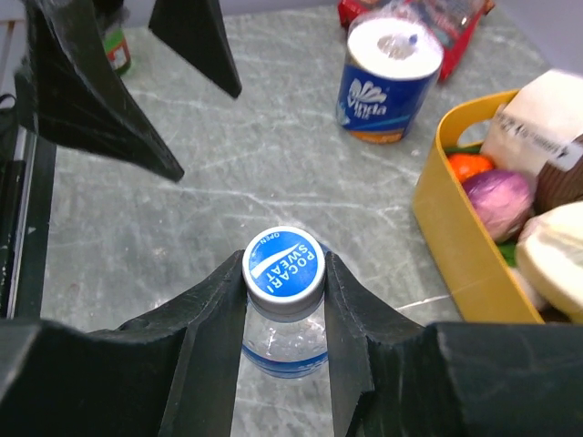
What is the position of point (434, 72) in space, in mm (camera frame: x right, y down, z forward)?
(144, -153, 376)

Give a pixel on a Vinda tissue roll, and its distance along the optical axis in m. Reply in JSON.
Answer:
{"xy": [386, 78], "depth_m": 0.370}

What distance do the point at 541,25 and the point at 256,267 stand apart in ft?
2.188

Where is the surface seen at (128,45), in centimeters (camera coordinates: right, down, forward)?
(-25.4, -25.7, 53.1)

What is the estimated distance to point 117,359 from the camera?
45 mm

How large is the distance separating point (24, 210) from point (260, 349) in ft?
1.252

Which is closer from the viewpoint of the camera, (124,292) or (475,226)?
(475,226)

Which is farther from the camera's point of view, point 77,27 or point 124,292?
point 124,292

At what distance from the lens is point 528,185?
305 mm

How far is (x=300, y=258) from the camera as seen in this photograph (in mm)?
126

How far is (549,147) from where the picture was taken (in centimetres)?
28.6

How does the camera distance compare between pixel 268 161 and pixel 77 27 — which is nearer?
pixel 77 27

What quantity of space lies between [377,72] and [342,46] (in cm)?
20.8

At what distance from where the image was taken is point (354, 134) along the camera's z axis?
45.3cm

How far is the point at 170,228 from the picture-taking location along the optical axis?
38.8cm

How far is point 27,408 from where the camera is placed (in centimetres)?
3.2

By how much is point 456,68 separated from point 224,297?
563 millimetres

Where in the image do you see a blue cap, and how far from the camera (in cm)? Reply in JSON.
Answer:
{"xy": [283, 264], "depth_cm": 12.5}

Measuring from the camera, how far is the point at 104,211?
0.394 m
